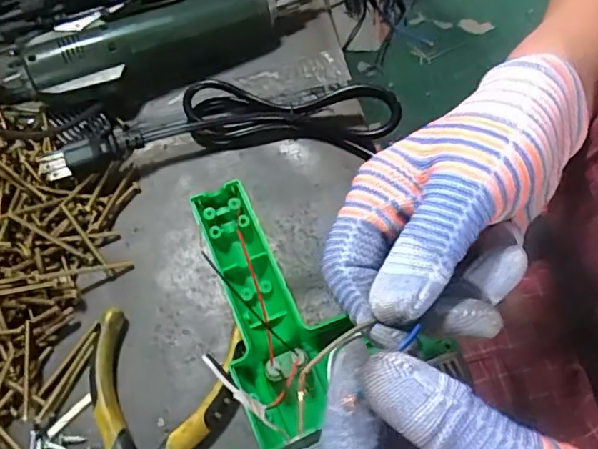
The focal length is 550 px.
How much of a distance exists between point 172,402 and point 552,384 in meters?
0.234

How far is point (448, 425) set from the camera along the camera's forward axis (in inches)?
6.63

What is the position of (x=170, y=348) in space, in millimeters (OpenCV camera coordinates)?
(-77, 75, 334)

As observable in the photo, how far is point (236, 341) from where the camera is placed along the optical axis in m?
0.316

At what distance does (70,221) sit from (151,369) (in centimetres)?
11.3

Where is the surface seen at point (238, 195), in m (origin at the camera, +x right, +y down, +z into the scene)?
(-0.036, -0.017, 0.335)

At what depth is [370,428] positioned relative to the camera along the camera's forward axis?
18.8cm

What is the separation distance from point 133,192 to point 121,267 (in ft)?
0.189

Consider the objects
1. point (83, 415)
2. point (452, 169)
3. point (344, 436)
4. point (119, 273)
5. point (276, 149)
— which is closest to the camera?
point (344, 436)

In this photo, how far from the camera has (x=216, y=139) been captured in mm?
398

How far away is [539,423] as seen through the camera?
34.1 cm

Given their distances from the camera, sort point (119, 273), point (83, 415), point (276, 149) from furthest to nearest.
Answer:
point (276, 149), point (119, 273), point (83, 415)

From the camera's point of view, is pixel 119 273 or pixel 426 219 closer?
pixel 426 219

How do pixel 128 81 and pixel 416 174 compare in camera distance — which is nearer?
pixel 416 174

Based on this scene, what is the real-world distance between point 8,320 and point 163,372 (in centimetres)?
9.9

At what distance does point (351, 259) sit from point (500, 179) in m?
0.062

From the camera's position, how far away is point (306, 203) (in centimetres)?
37.6

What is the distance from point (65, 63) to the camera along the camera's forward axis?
1.280 feet

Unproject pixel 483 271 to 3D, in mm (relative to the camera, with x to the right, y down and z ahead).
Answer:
(72, 18, 217)

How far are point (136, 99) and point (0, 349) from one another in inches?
7.98

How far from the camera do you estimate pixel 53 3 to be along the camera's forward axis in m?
0.443

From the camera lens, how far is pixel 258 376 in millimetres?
308

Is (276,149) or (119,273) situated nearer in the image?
(119,273)
